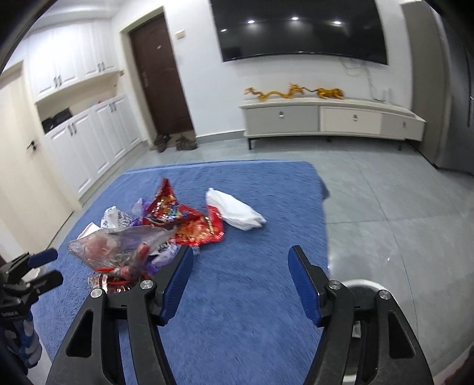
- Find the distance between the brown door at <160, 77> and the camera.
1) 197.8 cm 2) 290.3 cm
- 1
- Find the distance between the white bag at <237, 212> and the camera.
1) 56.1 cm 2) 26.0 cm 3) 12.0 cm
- 2
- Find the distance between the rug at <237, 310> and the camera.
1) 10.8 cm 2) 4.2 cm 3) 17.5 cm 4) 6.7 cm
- 3
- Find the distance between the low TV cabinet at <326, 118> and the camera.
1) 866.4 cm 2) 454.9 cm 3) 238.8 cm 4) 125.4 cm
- 4
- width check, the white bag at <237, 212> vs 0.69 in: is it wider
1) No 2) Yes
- 2
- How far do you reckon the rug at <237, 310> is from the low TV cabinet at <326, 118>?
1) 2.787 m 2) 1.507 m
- 2
